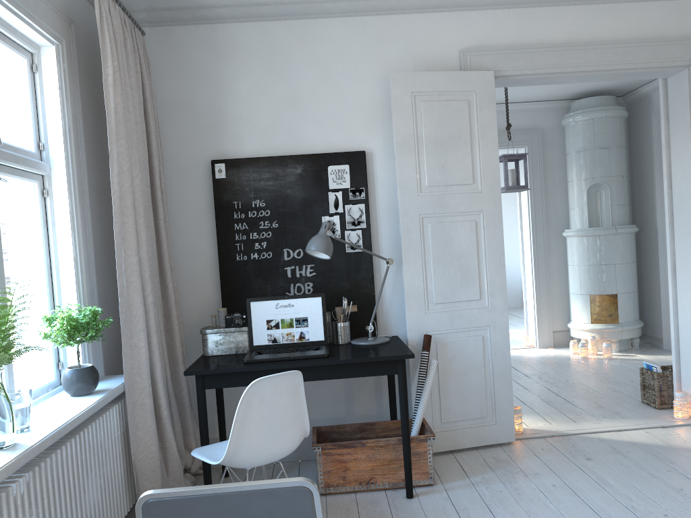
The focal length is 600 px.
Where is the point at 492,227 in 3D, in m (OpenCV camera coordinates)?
(0.92, -0.26, 3.73)

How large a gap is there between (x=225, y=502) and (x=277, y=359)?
66.8 inches

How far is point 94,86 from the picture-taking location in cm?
326

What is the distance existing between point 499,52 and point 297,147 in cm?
139

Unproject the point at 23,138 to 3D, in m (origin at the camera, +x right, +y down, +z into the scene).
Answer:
(-1.44, -0.59, 2.67)

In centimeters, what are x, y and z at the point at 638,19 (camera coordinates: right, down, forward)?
(187, -160, 381)

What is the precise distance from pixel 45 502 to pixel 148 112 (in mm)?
2145

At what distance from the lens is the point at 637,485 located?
3073 millimetres

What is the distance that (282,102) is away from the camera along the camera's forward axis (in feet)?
12.2

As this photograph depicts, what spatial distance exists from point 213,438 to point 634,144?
5677 millimetres

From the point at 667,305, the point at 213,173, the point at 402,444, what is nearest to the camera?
the point at 402,444

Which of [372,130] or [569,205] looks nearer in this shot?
[372,130]

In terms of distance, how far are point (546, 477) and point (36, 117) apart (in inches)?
124

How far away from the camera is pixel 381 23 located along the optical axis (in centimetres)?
373

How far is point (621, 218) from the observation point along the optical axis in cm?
637

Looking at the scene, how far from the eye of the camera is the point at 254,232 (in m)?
3.68

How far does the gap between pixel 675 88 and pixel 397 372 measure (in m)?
2.74

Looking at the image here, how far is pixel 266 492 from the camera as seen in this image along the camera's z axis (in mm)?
1378

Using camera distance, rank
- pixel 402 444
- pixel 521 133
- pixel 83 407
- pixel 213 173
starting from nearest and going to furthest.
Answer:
pixel 83 407 → pixel 402 444 → pixel 213 173 → pixel 521 133

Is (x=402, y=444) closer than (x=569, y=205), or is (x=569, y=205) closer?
(x=402, y=444)

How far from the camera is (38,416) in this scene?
7.58ft

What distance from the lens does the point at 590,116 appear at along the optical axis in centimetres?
632

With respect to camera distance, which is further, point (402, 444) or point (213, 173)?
point (213, 173)
